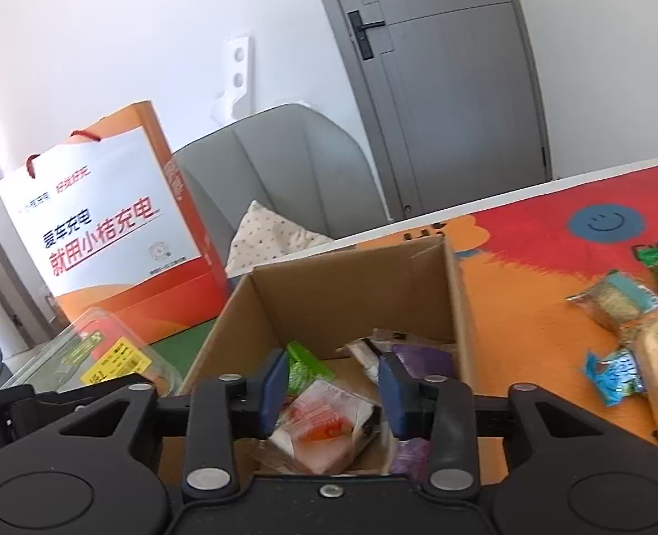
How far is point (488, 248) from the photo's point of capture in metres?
0.434

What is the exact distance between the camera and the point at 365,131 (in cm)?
186.6

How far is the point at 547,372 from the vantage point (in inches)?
10.53

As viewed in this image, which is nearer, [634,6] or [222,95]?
[634,6]

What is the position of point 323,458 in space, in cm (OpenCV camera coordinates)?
(-0.4, 11.6, 23.2)

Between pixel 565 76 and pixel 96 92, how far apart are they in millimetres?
2221

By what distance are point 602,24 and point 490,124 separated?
34.44 inches

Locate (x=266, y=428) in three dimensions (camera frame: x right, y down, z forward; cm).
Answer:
(-1.5, 3.9, 9.4)

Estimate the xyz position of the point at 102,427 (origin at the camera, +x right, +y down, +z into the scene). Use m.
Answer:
(-0.049, 0.035, 0.075)

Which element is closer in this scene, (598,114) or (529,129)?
(598,114)

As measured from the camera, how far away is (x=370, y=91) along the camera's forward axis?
1772mm

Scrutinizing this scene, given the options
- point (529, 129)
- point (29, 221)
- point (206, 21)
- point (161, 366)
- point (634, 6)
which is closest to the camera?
point (161, 366)

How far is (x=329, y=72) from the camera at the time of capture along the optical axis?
1.736 m

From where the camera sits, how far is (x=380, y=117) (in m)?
1.831

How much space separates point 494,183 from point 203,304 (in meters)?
1.828

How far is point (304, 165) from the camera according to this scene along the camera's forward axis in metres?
0.969

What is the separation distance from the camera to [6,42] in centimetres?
158.3

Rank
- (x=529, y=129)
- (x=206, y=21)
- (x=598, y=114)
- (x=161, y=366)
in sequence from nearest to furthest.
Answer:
(x=161, y=366), (x=598, y=114), (x=206, y=21), (x=529, y=129)

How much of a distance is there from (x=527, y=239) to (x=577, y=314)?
0.452ft

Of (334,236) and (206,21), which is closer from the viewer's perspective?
(334,236)

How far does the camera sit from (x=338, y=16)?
63.10 inches

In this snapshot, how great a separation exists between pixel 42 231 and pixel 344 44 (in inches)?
64.58

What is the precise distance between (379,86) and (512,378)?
1736 millimetres
